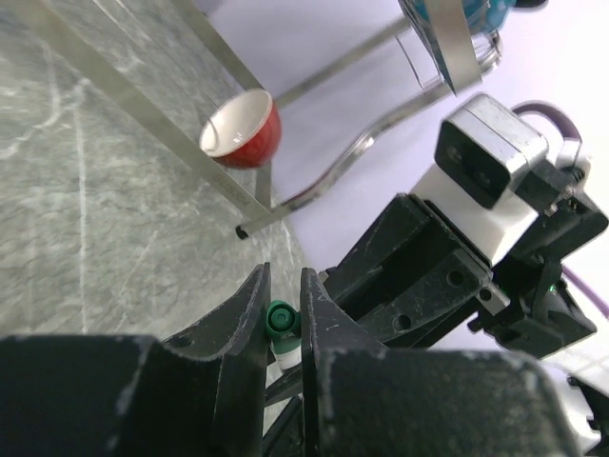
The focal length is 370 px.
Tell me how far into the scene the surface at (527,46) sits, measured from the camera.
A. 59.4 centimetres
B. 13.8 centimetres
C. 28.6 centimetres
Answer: A. 59.4 centimetres
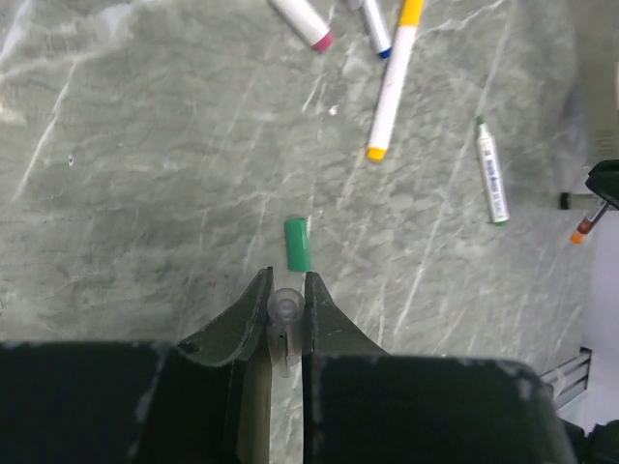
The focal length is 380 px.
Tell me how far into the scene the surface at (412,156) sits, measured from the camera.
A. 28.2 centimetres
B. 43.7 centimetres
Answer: A. 28.2 centimetres
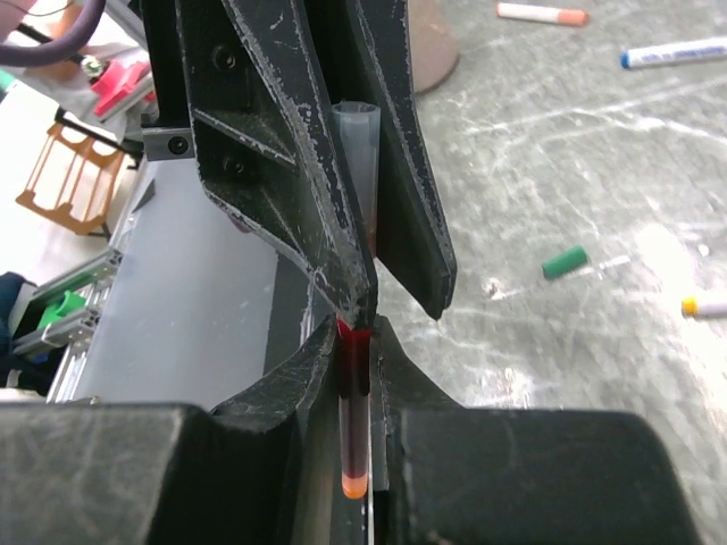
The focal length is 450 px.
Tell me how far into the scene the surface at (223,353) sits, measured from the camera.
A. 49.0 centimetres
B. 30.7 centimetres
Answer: A. 49.0 centimetres
